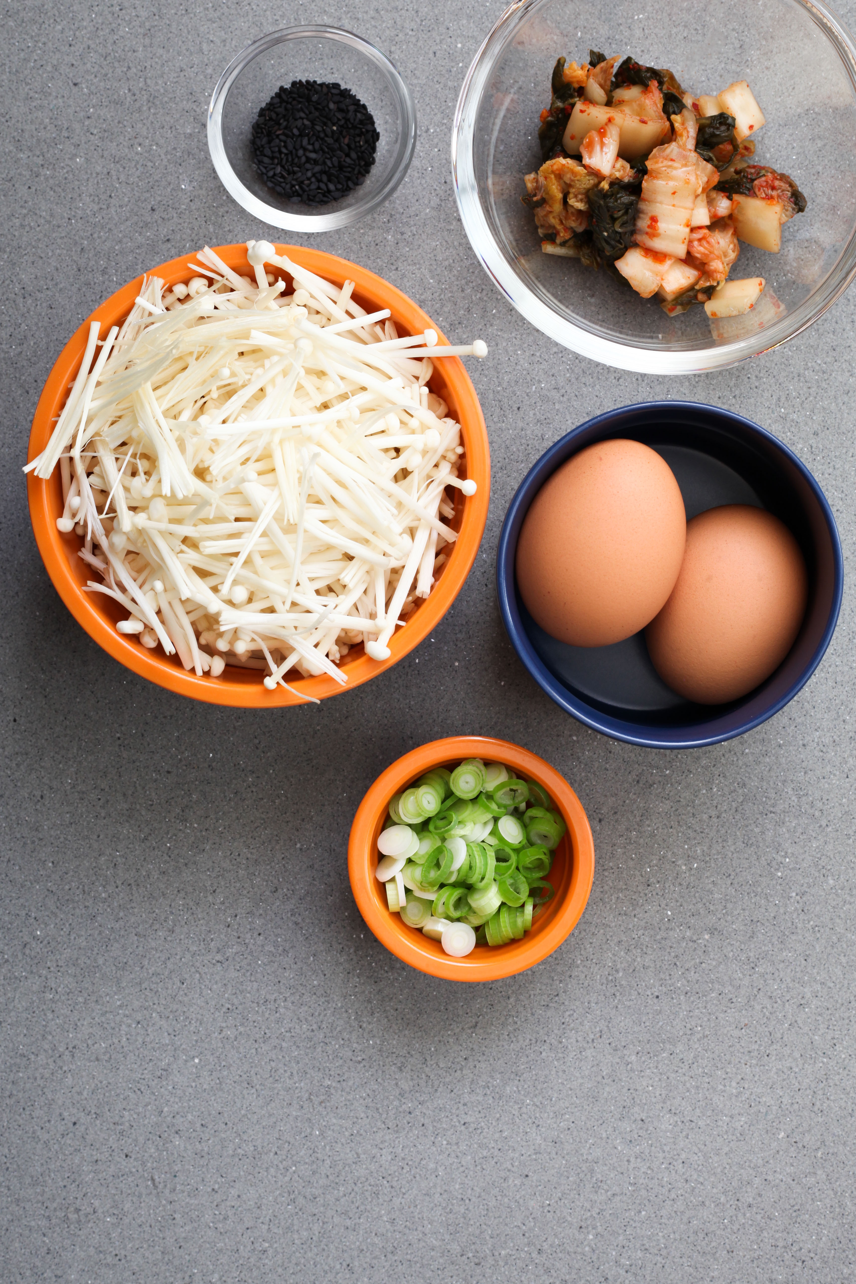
Test: the navy blue bowl located at x=705, y=484 width greater than 20 cm? Write 1 for yes and 0 for no.
0

Please compute the straight-line distance between the brown egg located at x=601, y=543 and the small orange bowl located at x=231, y=677. Report lengths in cm. Roughly is fine. Answer in a sentence.
A string stretched from the brown egg located at x=601, y=543 to the small orange bowl located at x=231, y=677 would measure 10 cm.

Which is farther out, the brown egg located at x=601, y=543 or the navy blue bowl located at x=705, y=484? Answer in a sentence.
Of the brown egg located at x=601, y=543 and the navy blue bowl located at x=705, y=484, the camera is farther from the navy blue bowl.

5 cm wide hole, the small orange bowl located at x=231, y=677 pass or not
Write 1 for yes and 0 for no.
0

I'd like to know the width of the pile of enoki mushrooms located at x=258, y=469. Report lengths in cm. Roughly is fine. Answer in a sentence.
The real width of the pile of enoki mushrooms located at x=258, y=469 is roughly 11 cm.

